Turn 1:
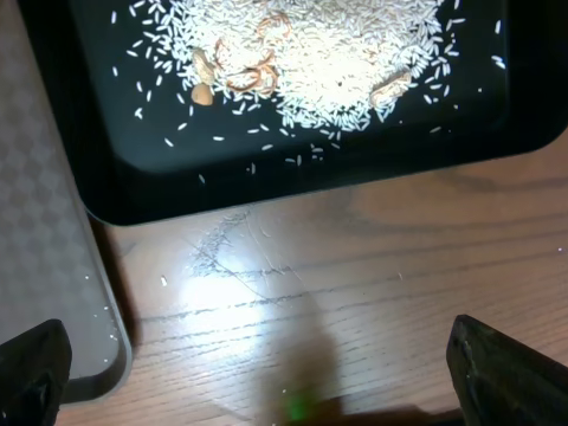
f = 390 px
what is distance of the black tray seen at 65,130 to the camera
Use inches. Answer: ~8.4 inches
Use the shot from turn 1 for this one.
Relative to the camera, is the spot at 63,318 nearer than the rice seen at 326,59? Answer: Nope
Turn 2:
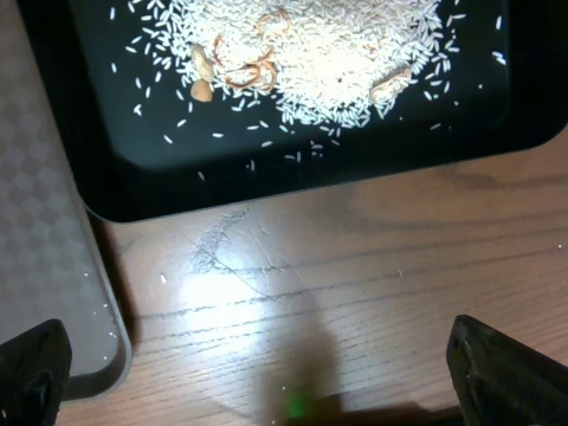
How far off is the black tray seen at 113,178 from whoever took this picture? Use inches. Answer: ~9.5 inches
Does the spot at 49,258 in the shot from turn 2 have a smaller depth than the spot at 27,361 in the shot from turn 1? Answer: Nope
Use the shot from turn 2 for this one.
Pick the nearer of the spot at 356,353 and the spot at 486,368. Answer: The spot at 486,368
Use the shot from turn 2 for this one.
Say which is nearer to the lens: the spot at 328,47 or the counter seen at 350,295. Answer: The spot at 328,47
